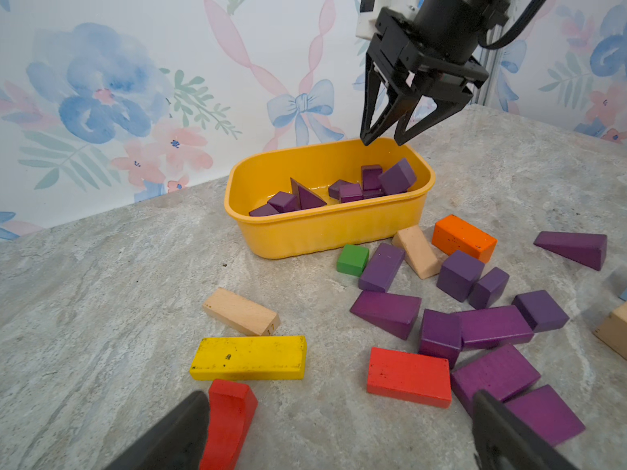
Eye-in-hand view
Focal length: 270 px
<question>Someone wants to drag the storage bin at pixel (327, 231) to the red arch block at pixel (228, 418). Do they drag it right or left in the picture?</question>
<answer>Left.</answer>
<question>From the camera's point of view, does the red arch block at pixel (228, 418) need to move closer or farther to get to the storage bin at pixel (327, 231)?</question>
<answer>Farther.</answer>
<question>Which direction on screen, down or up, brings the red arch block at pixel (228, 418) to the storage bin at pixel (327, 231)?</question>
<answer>Up.</answer>
